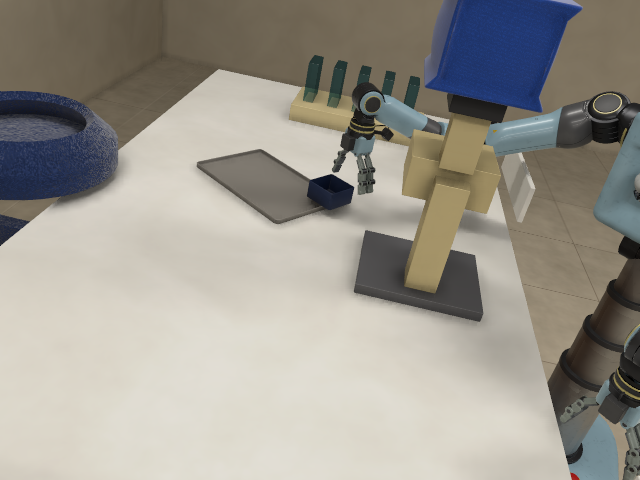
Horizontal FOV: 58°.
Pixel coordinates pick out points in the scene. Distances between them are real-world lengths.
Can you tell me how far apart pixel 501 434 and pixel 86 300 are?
0.79m

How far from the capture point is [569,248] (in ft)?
11.39

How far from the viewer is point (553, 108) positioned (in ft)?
16.40

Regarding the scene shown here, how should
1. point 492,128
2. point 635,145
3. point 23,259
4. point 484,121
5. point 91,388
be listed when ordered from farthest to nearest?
point 492,128
point 635,145
point 23,259
point 484,121
point 91,388

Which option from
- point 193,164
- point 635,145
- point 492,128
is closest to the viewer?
point 635,145

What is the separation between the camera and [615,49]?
4690mm

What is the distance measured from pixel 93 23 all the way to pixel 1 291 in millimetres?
3463

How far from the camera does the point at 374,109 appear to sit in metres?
1.39

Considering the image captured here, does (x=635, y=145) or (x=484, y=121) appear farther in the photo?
(x=635, y=145)

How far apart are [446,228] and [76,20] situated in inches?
137.10

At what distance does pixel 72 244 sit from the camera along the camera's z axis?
1.23 meters

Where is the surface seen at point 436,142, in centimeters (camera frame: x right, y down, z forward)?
(25.0, -20.9, 123.7)

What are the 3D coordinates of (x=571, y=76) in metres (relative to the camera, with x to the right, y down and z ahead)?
(2.113, -1.374, 4.845)

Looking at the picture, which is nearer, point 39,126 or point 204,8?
point 39,126

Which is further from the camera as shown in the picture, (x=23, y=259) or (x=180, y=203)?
(x=180, y=203)

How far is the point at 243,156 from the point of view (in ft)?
5.70

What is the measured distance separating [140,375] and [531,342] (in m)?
0.79

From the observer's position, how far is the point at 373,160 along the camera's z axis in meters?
1.89

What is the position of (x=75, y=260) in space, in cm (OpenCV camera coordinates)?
(-50.2, 4.2, 118.5)

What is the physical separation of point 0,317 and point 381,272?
0.76 m

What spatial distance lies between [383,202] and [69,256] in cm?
84.5

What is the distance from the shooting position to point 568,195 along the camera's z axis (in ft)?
13.67

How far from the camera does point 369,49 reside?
16.370 ft
